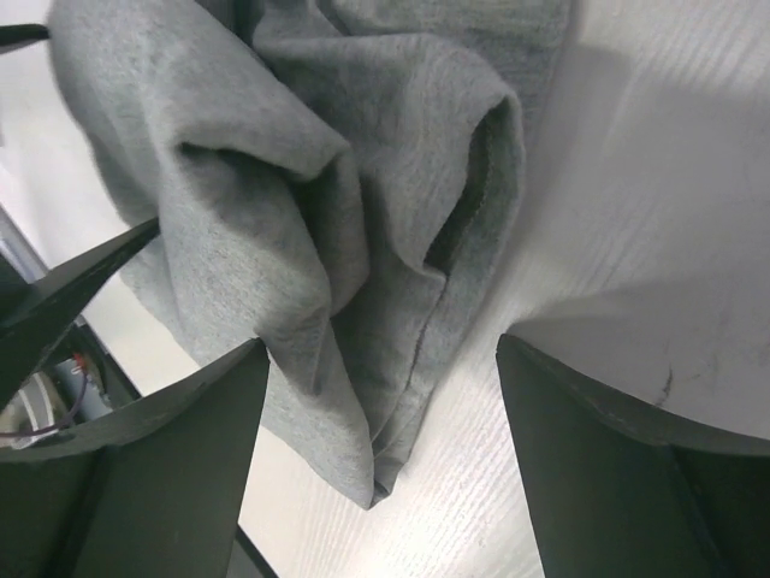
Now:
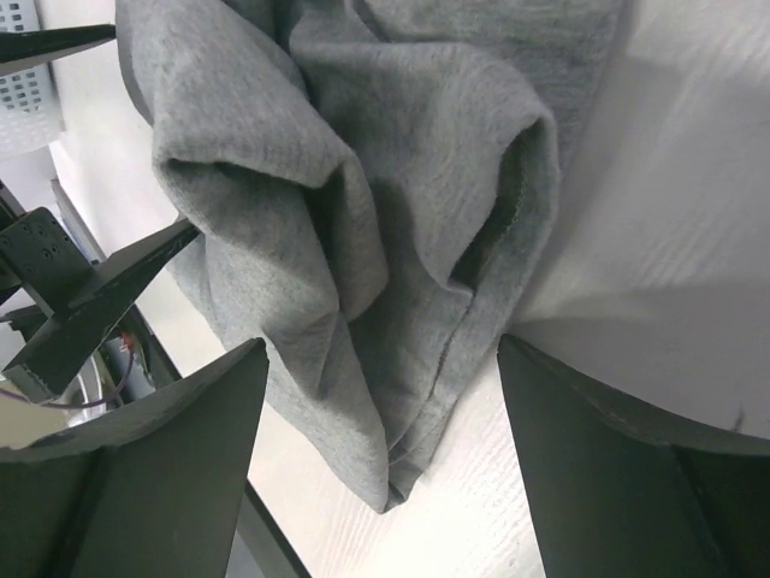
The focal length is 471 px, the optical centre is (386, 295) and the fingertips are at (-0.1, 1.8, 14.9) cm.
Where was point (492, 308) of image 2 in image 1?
[466, 291]
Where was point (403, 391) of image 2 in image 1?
[380, 384]
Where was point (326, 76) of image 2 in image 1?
[293, 72]
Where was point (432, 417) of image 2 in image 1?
[410, 407]
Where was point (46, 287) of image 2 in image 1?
out of view
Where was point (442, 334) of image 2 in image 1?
[417, 321]
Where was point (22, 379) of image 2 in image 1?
out of view
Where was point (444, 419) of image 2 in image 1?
[421, 409]
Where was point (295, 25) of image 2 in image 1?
[257, 24]
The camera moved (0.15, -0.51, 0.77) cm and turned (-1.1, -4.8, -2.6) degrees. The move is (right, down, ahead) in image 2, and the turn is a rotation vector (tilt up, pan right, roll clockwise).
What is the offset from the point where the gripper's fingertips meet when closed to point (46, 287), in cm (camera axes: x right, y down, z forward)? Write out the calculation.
In image 1: out of view, so can't triangulate
Depth by eye ≈ 21.9 cm
Right of the camera ≈ -16.0 cm
Down from the camera ≈ -0.4 cm
Offset = (right, down, depth) - fingertips = (-16.0, -0.4, 21.9) - (-0.1, 1.8, 14.9) = (-15.9, -2.2, 7.0) cm
Would closing now pinch that exact spot? no
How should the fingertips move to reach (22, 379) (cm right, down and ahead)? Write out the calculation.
In image 1: out of view, so can't triangulate
Depth by eye ≈ 18.1 cm
Right of the camera ≈ -14.2 cm
Down from the camera ≈ 3.3 cm
Offset = (right, down, depth) - fingertips = (-14.2, 3.3, 18.1) - (-0.1, 1.8, 14.9) = (-14.1, 1.5, 3.2) cm
Would closing now pinch that exact spot? no
